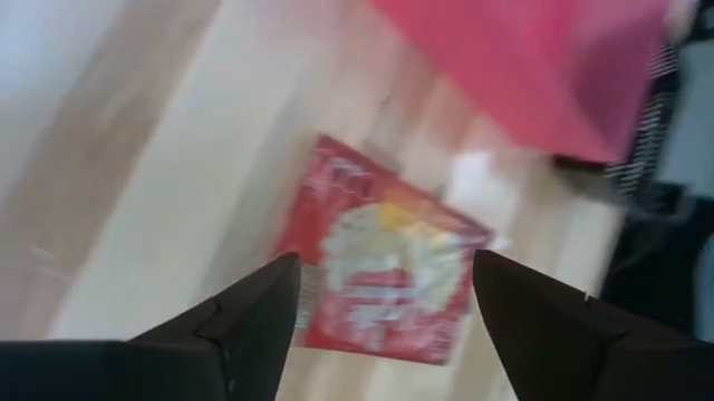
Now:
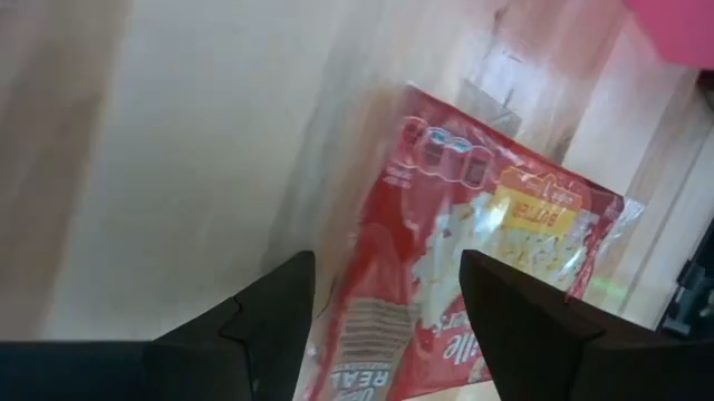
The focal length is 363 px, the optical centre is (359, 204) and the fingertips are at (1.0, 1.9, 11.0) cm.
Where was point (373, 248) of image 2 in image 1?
[295, 226]
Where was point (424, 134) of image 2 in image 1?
[331, 160]
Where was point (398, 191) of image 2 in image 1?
[312, 192]
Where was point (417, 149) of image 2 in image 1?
[325, 166]
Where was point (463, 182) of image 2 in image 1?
[358, 193]
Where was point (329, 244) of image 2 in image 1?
[268, 223]
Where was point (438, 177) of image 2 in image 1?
[341, 188]
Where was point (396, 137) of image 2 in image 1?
[313, 159]
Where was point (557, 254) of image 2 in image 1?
[436, 258]
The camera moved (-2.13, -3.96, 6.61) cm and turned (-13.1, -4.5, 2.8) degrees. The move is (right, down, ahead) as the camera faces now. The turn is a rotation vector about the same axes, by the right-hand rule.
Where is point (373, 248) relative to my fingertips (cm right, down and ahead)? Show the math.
Match in image 1: (295, 226)
Lens distortion: small
With the camera's turn undone = (295, 226) rotated by (13.1, 4.5, -2.8) degrees = (323, 145)
Disparity in y = 145 − 248 = -103 px
Pixels from centre = 145 − 204 = -59 px
Depth = (focal length × move down − pixels from centre × move ahead) ÷ disparity = (363 × (-3.96) − (-59) × 6.61) ÷ (-103) = (-1437.48 − (-389.99)) ÷ (-103) = -1047.49 ÷ (-103) = 10.2 cm
Right of the camera = (x − centre x) × depth ÷ focal length = (373 − 359) × 10.2 ÷ 363 = 0.4 cm
Down from the camera = (y − centre y) × depth ÷ focal length = (248 − 204) × 10.2 ÷ 363 = 1.2 cm
From the fingertips = (right, down, depth) − fingertips = (0.4, 1.2, 10.2) − (1.0, 1.9, 11.0) = (-0.6, -0.7, -0.8) cm
Between the fingers? yes
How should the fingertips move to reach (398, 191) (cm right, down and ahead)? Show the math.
Match in image 1: (312, 192)
Lens distortion: small
With the camera's turn undone = (312, 192) rotated by (13.1, 4.5, -2.8) degrees = (337, 109)
Disparity in y = 109 − 191 = -82 px
Pixels from centre = 109 − 204 = -95 px
Depth = (focal length × move down − pixels from centre × move ahead) ÷ disparity = (363 × (-3.96) − (-95) × 6.61) ÷ (-82) = (-1437.48 − (-627.95)) ÷ (-82) = -809.53 ÷ (-82) = 9.9 cm
Right of the camera = (x − centre x) × depth ÷ focal length = (398 − 359) × 9.9 ÷ 363 = 1.1 cm
Down from the camera = (y − centre y) × depth ÷ focal length = (191 − 204) × 9.9 ÷ 363 = -0.4 cm
From the fingertips = (right, down, depth) − fingertips = (1.1, -0.4, 9.9) − (1.0, 1.9, 11.0) = (0.1, -2.3, -1.1) cm
Between the fingers? no
